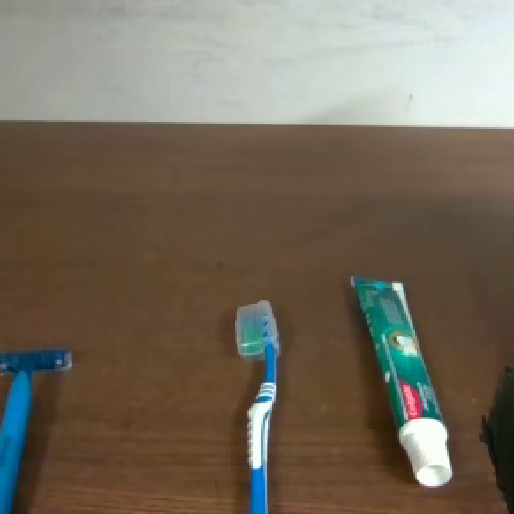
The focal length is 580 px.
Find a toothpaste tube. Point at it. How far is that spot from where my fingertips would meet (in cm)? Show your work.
Where the fingertips would meet: pixel (212, 400), depth ≈ 9.5 cm
Toothpaste tube: pixel (421, 428), depth ≈ 26.6 cm
Forward = object depth - fingertip depth = 26.6 - 9.5 = 17.1 cm
Right of the fingertips ≈ 9.6 cm
Down from the fingertips ≈ 7.4 cm
Distance = √(forward² + right² + down²) = √(17.1² + 9.6² + 7.4²) = 21.0 cm
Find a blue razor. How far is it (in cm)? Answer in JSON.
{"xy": [16, 364], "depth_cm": 32.5}
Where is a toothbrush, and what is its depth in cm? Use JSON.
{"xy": [257, 327], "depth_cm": 34.1}
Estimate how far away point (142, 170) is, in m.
0.540
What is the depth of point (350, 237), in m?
0.440
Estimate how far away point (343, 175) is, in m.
0.525
